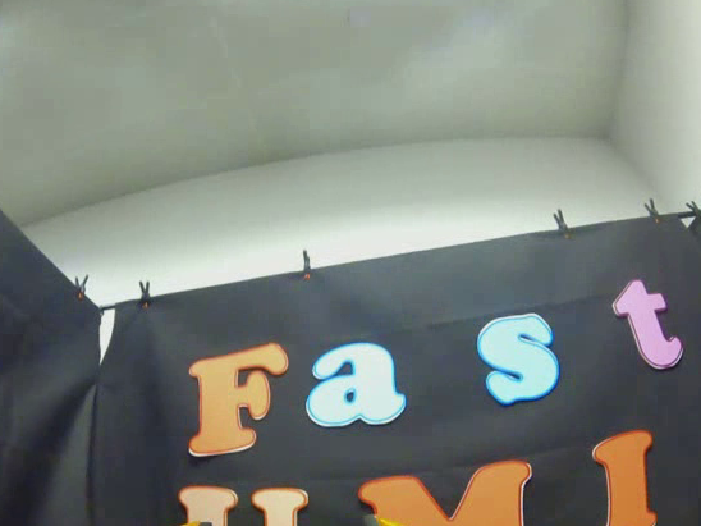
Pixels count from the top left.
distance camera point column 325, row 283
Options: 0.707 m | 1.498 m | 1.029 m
1.029 m
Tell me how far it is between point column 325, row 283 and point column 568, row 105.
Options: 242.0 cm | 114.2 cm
242.0 cm
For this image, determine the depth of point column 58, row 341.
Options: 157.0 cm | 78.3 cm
78.3 cm
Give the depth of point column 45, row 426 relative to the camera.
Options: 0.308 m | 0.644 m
0.644 m
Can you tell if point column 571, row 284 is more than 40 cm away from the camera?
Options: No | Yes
Yes
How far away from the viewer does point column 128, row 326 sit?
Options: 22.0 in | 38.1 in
38.1 in
